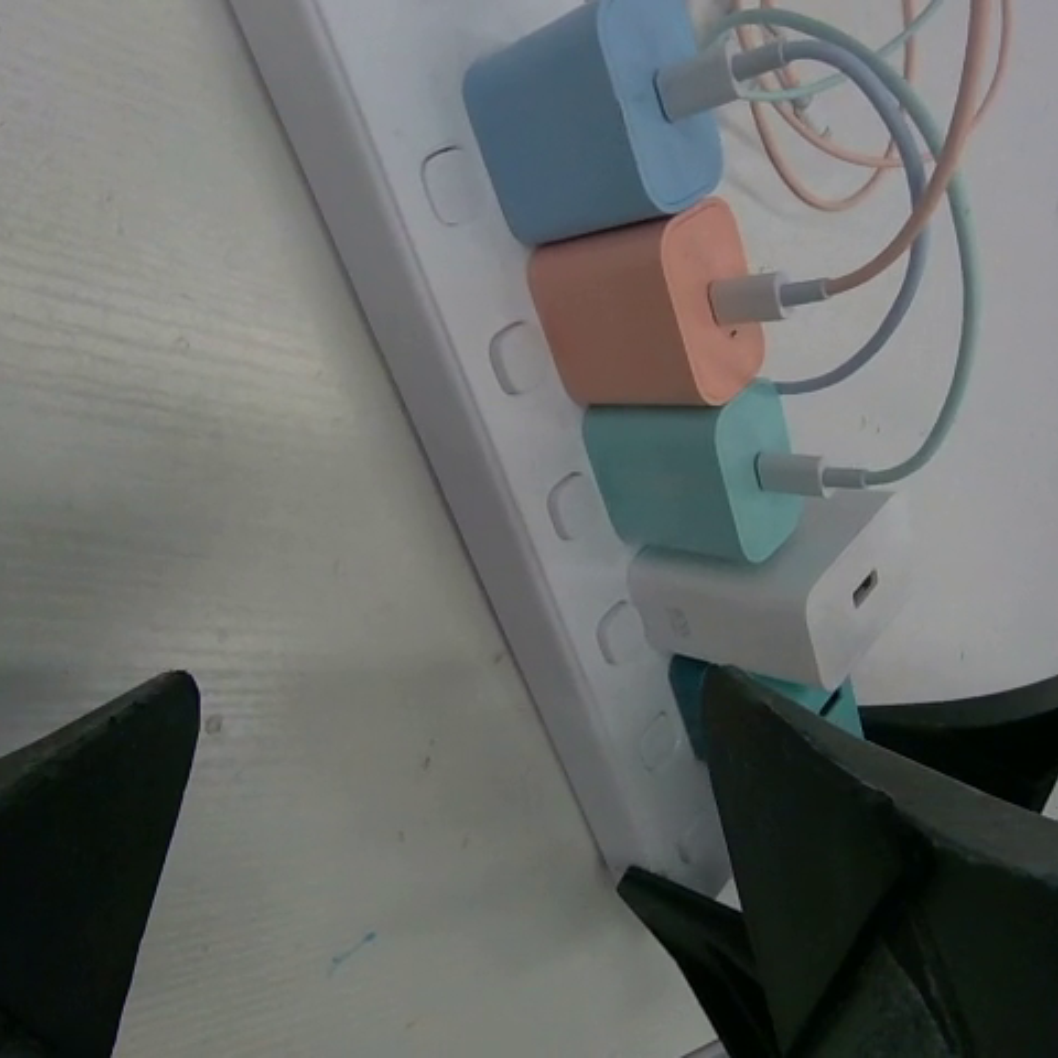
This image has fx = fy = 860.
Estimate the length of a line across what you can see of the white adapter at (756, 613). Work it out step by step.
Physical span: about 7.2 cm
Edges: (654, 645), (912, 567)
Apparent span = sqrt((912 - 654)^2 + (645 - 567)^2) = 270 px
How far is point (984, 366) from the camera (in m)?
0.45
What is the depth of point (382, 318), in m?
0.20
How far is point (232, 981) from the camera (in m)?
0.21
